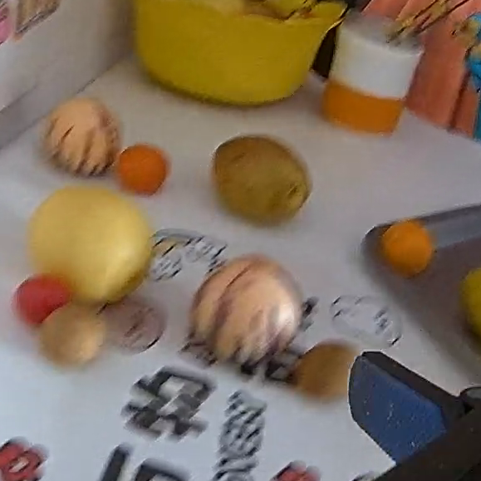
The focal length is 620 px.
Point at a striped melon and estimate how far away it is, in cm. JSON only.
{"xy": [243, 308], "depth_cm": 25.9}
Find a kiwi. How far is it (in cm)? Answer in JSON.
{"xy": [260, 179], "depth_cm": 36.9}
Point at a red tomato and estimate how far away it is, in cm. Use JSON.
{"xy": [40, 297], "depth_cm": 26.8}
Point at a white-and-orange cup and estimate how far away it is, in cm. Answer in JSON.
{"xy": [368, 80], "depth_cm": 52.8}
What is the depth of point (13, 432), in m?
0.22
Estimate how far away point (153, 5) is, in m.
0.51
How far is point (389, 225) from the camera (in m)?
0.39
